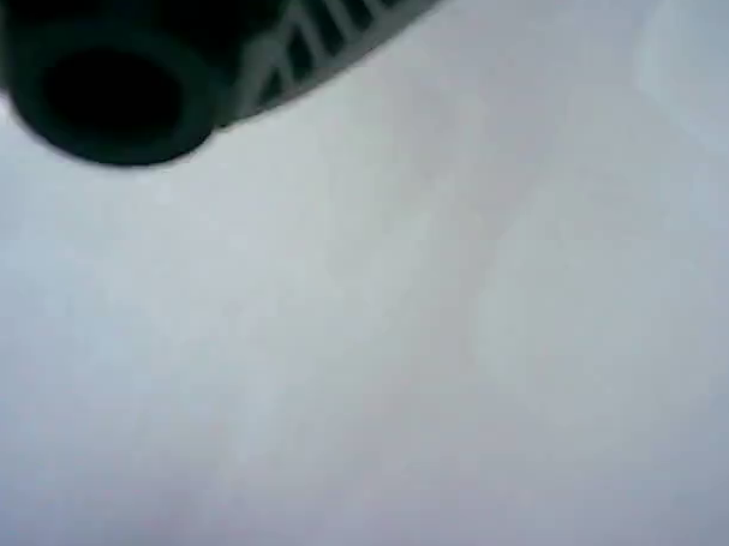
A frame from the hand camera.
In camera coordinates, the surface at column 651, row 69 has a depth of 19.0cm.
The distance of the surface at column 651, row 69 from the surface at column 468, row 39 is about 6.4cm.
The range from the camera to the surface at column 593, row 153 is 20.0cm.
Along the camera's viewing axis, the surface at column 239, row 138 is 20.0cm out.
